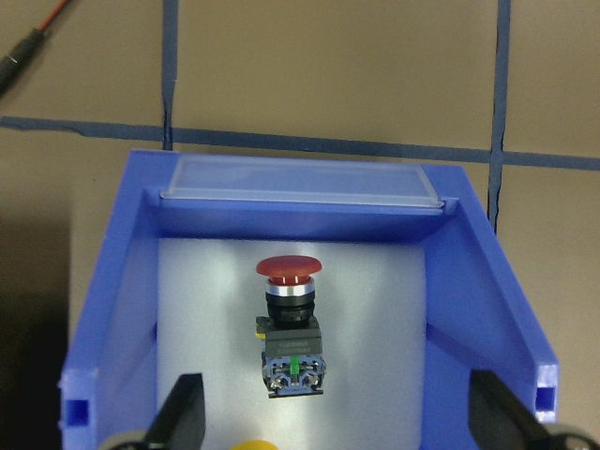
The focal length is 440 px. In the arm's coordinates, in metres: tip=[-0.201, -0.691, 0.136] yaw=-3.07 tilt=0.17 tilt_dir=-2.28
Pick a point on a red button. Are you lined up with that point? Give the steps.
Red button: at (291, 269)
Where the gripper would land: (304, 329)
Gap right in the picture ≈ -0.007 m
Gap up in the picture ≈ 0.034 m
Picture right, in the arm's axes = (cos(yaw), sin(yaw)) = (cos(-3.07), sin(-3.07)) = (-0.997, -0.072)
Picture up, in the arm's axes = (-sin(yaw), cos(yaw)) = (0.072, -0.997)
Move = gap right * picture right + gap up * picture up = -0.007 * (-0.997, -0.072) + 0.034 * (0.072, -0.997) = (0.009, -0.033) m
Target = tip + move = (-0.201, -0.691) + (0.009, -0.033) = (-0.192, -0.724) m
Distance to move = sqrt(0.009^2 + (-0.033)^2) = 0.034 m
Lined up (within 0.02 m)? 0.034 >= 0.02, so no
